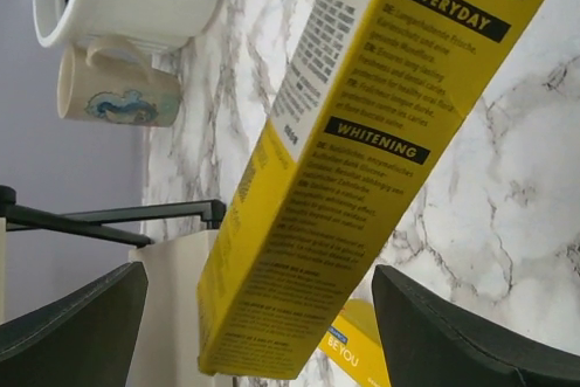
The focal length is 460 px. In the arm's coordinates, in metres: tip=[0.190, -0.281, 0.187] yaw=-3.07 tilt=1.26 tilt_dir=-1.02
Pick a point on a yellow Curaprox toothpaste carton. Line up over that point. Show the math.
Yellow Curaprox toothpaste carton: at (422, 12)
Where the gripper would land: (253, 274)
Offset right in the image ≈ 0.077 m
Offset up in the image ≈ 0.050 m
Image right, in the arm's axes = (cos(yaw), sin(yaw)) = (cos(-3.07), sin(-3.07)) = (-0.997, -0.072)
Image up, in the arm's axes = (-sin(yaw), cos(yaw)) = (0.072, -0.997)
Move = offset right × image right + offset up × image up = 0.077 × (-0.997, -0.072) + 0.050 × (0.072, -0.997) = (-0.073, -0.055) m
Goal = tip + move = (0.190, -0.281) + (-0.073, -0.055) = (0.117, -0.336) m
Length of the move = √((-0.073)² + (-0.055)²) = 0.091 m
Lined up before the move (within 0.02 m)? 0.091 ≥ 0.02, so no
